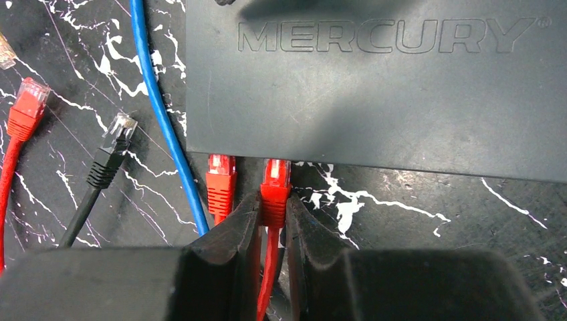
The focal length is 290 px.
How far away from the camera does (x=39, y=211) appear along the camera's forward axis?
195 mm

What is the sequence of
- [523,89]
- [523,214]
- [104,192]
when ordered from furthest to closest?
[104,192], [523,214], [523,89]

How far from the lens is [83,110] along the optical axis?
0.172 metres

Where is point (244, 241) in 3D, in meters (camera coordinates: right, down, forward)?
(-0.010, 0.023, 0.084)

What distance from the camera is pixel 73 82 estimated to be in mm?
170

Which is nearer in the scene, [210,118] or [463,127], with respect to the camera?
[463,127]

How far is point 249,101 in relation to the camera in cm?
12.2

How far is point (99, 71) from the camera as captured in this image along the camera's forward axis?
0.165 m

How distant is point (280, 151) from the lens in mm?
123

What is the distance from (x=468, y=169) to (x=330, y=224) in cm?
6.7

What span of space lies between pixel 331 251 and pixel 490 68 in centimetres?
8.8

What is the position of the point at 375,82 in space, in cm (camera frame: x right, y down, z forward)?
(3.7, -3.1, 11.0)

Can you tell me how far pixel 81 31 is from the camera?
0.534 ft

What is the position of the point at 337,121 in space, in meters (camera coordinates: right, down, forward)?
(0.024, -0.017, 0.115)

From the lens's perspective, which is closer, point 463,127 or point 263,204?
point 463,127

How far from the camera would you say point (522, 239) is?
0.130m

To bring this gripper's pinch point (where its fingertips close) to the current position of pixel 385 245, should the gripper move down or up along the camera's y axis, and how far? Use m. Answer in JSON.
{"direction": "down", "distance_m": 0.024}

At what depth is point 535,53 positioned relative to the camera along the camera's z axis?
99mm

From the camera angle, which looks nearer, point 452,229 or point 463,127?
point 463,127

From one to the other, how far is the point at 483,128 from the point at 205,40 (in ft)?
0.375

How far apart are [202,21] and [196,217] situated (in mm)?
99

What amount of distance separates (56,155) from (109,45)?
81 mm

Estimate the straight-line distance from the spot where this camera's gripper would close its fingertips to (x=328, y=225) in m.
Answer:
0.032

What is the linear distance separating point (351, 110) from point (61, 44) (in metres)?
0.172

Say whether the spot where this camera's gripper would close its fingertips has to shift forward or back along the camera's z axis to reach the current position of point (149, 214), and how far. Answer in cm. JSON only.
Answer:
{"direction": "forward", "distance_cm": 2.5}

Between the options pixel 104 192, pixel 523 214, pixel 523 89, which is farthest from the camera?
pixel 104 192

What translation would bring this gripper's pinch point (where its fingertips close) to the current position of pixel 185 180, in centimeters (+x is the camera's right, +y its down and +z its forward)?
(-4.9, -0.8, 0.9)
